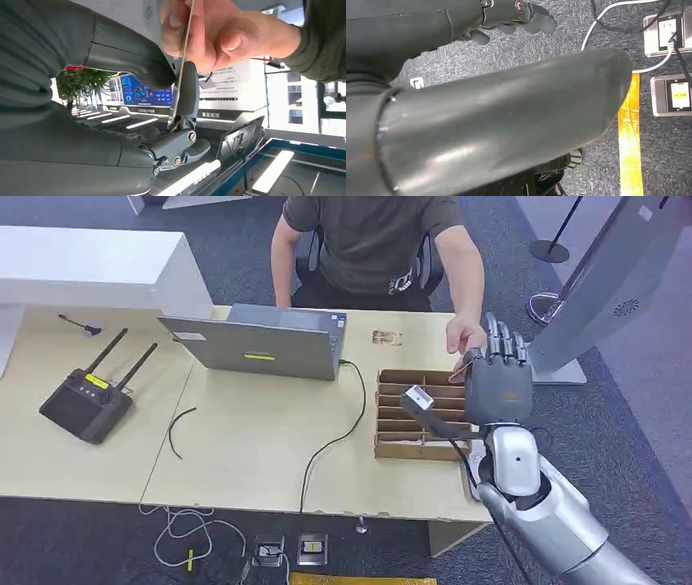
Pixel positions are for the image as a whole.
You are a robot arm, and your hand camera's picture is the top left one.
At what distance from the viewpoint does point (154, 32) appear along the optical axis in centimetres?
128.1

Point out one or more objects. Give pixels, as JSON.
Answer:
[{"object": "card", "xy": [186, 37]}]
